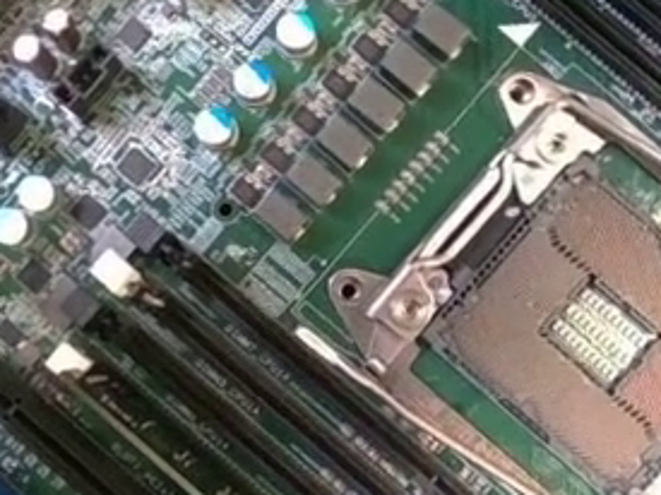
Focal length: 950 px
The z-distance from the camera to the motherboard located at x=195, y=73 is 8.4 inches.
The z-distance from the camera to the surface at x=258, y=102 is 8.3 inches.
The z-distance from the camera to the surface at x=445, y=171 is 8.3 inches.
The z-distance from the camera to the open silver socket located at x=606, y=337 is 8.2 inches.
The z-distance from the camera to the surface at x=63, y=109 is 8.3 inches.
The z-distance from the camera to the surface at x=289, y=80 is 8.4 inches.
